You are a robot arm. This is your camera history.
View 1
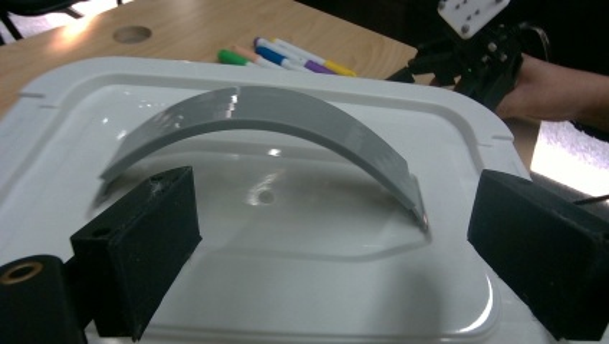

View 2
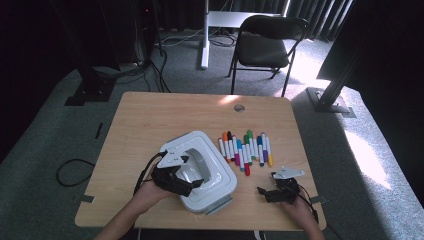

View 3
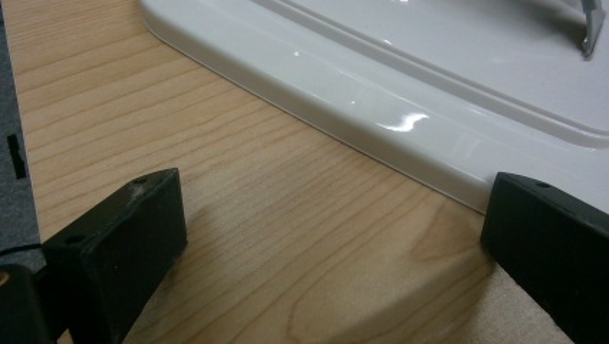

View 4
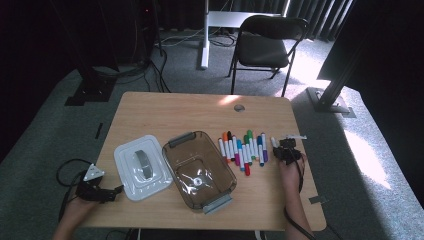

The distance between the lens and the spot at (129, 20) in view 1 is 45.0 cm.
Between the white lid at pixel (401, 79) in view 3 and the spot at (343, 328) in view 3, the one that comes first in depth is the spot at (343, 328) in view 3.
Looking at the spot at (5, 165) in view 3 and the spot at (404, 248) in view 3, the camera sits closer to the spot at (404, 248) in view 3.
